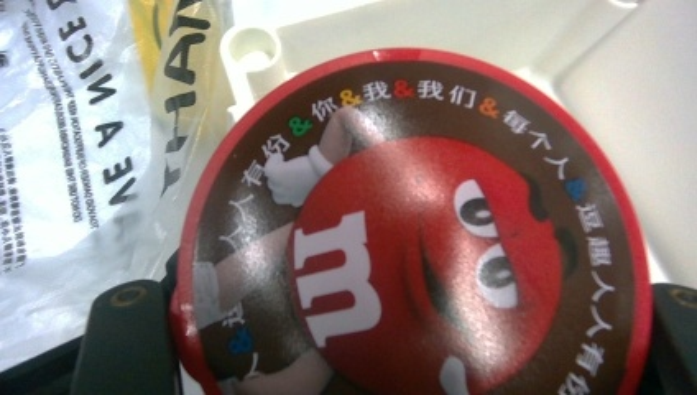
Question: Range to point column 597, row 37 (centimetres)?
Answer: About 17.9 cm.

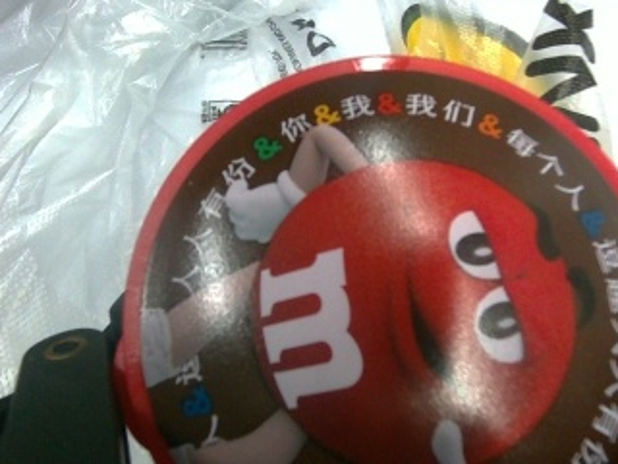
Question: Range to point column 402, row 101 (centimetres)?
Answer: About 4.8 cm.

